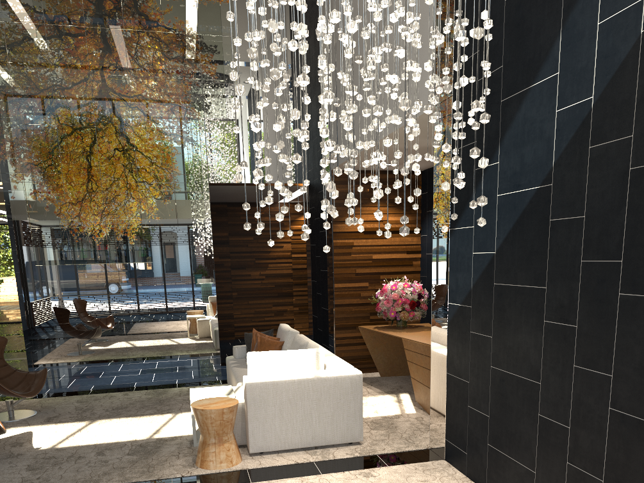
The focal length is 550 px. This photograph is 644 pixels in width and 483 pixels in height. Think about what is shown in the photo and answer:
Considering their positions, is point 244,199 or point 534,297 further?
point 244,199

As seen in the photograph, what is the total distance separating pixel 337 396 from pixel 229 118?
542 centimetres

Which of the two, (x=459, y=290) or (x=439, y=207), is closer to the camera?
(x=459, y=290)

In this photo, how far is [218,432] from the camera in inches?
167

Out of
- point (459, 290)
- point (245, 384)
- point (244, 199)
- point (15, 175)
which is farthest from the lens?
point (244, 199)

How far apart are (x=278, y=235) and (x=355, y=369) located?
205 centimetres

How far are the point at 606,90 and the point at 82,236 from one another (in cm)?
641

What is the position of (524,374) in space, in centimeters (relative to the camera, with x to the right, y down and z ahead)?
(124, 80, 329)

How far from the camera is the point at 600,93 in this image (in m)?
2.86

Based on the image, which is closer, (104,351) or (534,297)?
(534,297)

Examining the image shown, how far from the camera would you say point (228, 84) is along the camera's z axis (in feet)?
29.0

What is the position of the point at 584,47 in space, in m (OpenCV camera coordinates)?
(1.28, -0.92, 3.00)

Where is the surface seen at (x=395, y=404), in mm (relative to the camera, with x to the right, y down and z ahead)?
(841, 1820, 6047)

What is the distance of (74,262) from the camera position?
737 centimetres

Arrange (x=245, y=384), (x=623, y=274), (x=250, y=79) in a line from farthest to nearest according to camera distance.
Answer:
(x=245, y=384), (x=250, y=79), (x=623, y=274)

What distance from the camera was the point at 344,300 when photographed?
773 centimetres

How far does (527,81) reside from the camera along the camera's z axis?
345 cm

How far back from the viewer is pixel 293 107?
357 inches

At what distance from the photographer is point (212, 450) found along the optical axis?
4.23 metres

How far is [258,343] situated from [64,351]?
3.55 m

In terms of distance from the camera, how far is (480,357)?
3815 mm

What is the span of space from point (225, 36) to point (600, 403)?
22.3ft

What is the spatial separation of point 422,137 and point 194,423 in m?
3.53
